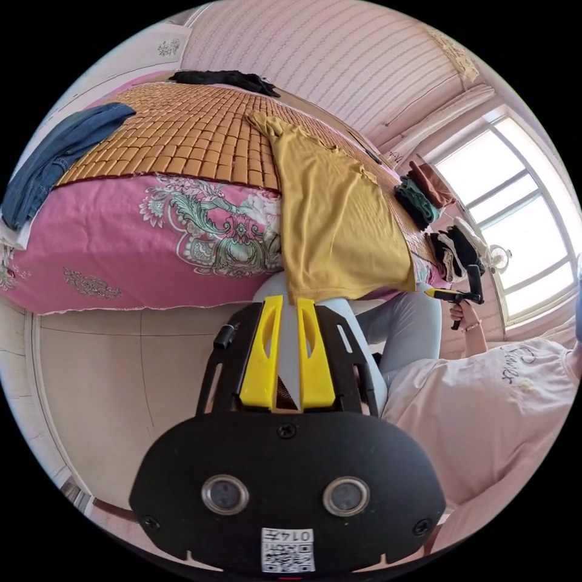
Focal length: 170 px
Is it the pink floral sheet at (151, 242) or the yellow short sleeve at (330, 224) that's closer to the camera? The pink floral sheet is closer to the camera.
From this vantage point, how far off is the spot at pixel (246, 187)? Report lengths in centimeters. Maybe 24.1 centimeters.
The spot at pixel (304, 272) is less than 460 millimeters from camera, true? Yes
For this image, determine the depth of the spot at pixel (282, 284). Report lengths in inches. The depth is 11.1 inches.
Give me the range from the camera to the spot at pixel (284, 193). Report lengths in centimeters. About 26.8 centimeters from the camera.
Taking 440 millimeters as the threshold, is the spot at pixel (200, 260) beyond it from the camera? No
